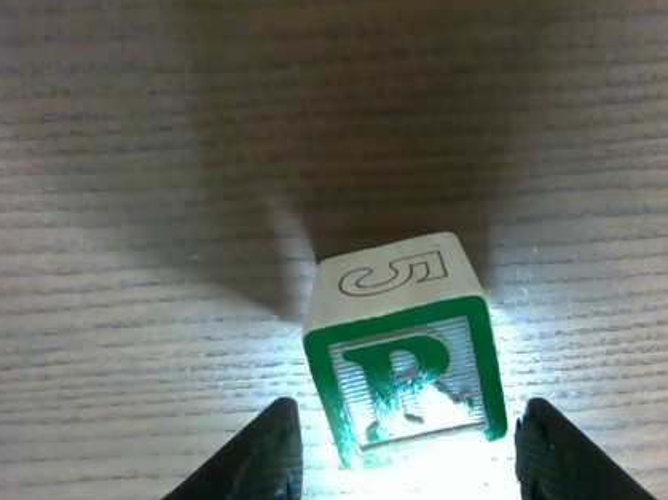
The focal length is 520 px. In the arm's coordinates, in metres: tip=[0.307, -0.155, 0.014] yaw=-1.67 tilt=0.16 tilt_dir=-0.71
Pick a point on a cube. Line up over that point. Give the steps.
Cube: at (396, 335)
Going straight down, the gripper lands at: (400, 428)
Gap right in the picture ≈ -0.001 m
Gap up in the picture ≈ 0.023 m
Picture right, in the arm's axes = (cos(yaw), sin(yaw)) = (cos(-1.67), sin(-1.67)) = (-0.099, -0.995)
Picture up, in the arm's axes = (-sin(yaw), cos(yaw)) = (0.995, -0.099)
Move = gap right · picture right + gap up · picture up = -0.001 · (-0.099, -0.995) + 0.023 · (0.995, -0.099) = (0.023, -0.001) m
New position = tip + move = (0.307, -0.155) + (0.023, -0.001) = (0.330, -0.156) m
Length of the move = √(0.023² + (-0.001)²) = 0.023 m
Lined up before moving (within 0.02 m)? 0.023 ≥ 0.02, so no
